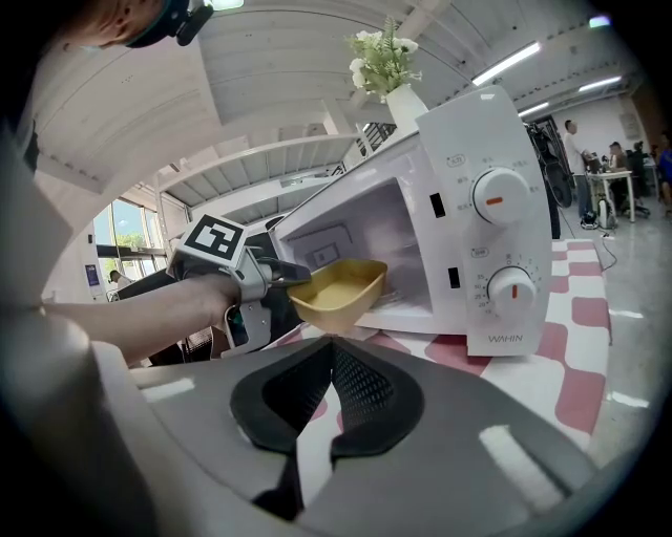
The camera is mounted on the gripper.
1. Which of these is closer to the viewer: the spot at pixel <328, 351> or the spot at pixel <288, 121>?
The spot at pixel <328, 351>.
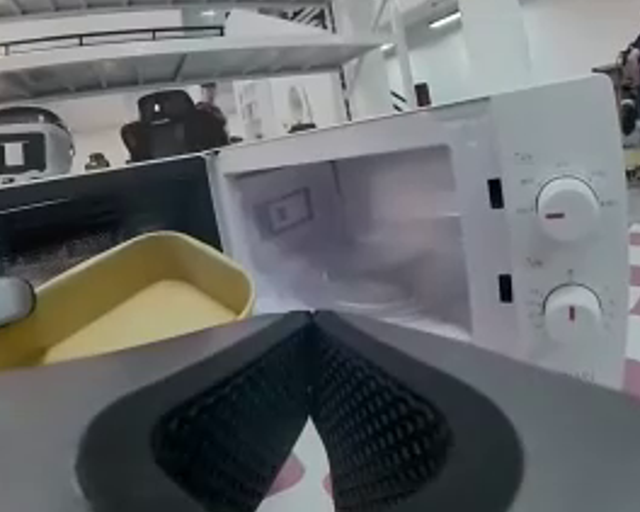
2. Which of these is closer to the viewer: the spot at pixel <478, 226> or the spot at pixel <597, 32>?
The spot at pixel <478, 226>.
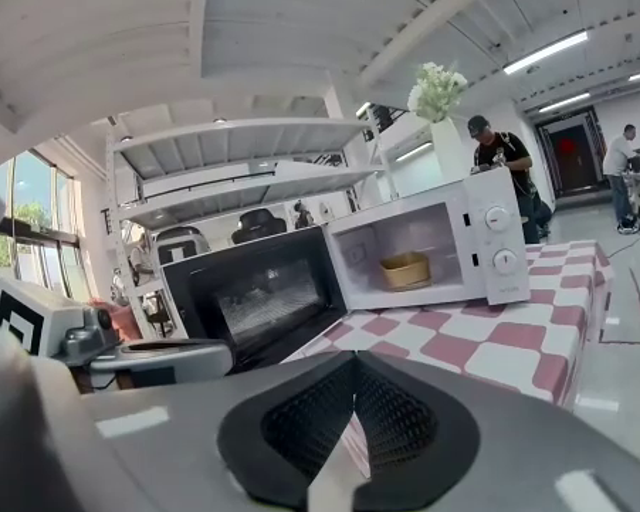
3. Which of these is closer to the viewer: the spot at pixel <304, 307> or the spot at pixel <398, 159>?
The spot at pixel <304, 307>.
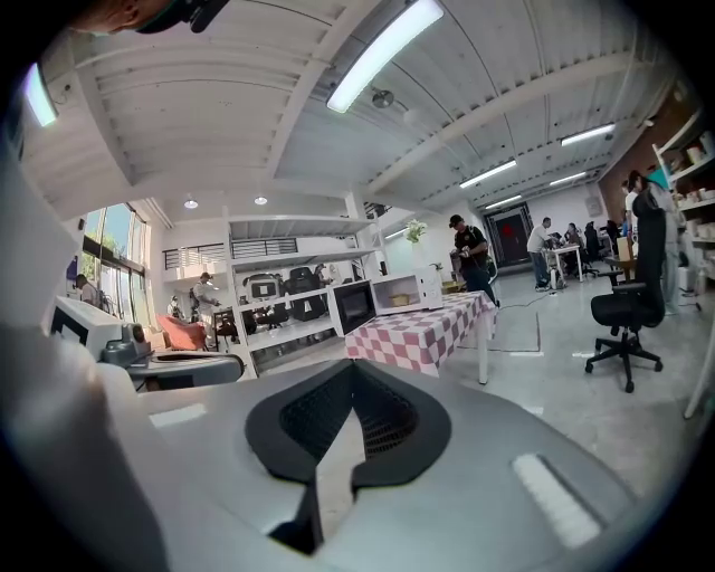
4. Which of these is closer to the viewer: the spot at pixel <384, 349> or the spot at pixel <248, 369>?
The spot at pixel <384, 349>.
